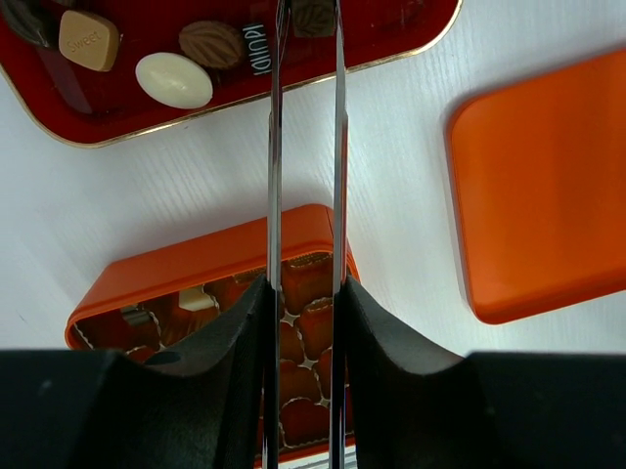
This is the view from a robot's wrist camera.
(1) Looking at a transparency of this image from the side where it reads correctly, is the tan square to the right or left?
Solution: left
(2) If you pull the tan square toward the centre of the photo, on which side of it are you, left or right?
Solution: right
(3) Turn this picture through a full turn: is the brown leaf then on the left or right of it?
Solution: left
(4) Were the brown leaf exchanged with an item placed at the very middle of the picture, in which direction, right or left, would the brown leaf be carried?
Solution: right
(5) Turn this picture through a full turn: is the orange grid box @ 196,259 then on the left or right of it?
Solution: left
